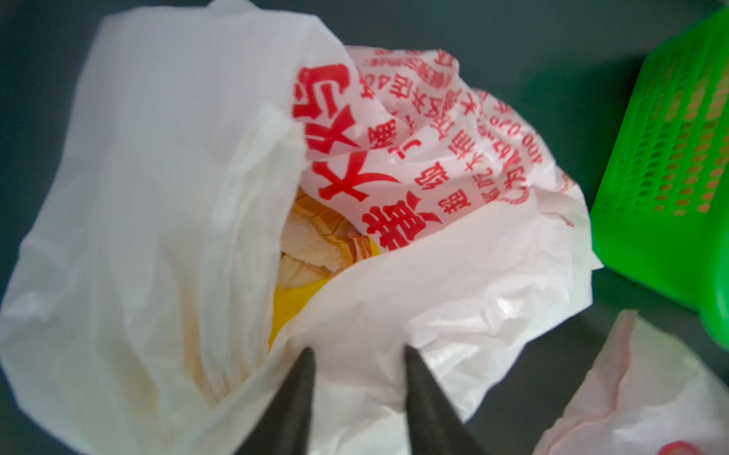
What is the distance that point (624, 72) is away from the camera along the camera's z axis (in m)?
0.23

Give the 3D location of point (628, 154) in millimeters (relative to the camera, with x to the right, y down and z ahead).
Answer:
(222, -52, 212)

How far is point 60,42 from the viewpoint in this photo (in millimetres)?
133

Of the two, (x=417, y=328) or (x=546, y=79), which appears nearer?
(x=417, y=328)

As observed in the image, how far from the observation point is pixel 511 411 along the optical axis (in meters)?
0.23

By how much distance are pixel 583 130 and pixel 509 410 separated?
0.24 meters

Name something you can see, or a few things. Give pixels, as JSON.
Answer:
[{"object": "white bag", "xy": [158, 197]}]

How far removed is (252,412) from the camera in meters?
0.09

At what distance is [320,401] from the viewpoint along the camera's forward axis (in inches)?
3.36

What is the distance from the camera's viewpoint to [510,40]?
0.642 feet

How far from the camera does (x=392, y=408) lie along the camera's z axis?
85mm

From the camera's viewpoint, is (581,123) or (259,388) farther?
(581,123)

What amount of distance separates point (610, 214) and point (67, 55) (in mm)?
377

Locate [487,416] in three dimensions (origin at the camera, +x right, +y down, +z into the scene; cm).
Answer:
(11.3, 16.4, 22.9)

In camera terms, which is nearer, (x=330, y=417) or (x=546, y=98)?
(x=330, y=417)

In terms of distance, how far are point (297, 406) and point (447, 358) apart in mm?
57

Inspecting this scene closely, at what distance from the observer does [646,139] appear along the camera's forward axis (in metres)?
0.20

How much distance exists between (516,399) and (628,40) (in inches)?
12.51
